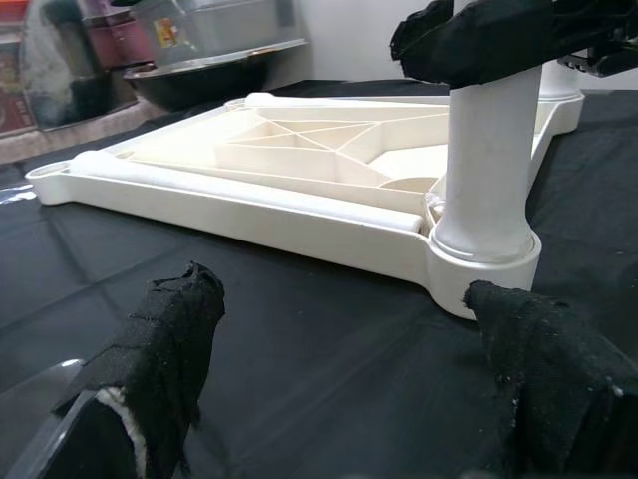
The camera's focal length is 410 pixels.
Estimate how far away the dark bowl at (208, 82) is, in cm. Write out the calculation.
Physical size ≈ 26.9 cm
Endpoints: (137, 90), (266, 77)
Size in pixels = √((266 − 137)² + (90 − 77)²) = 130 px
Depth = focal length × physical size ÷ size in pixels = 410 × 26.9 ÷ 130 = 84.8 cm
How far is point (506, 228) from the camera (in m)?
0.186
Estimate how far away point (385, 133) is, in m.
0.429
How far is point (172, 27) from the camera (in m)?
0.819
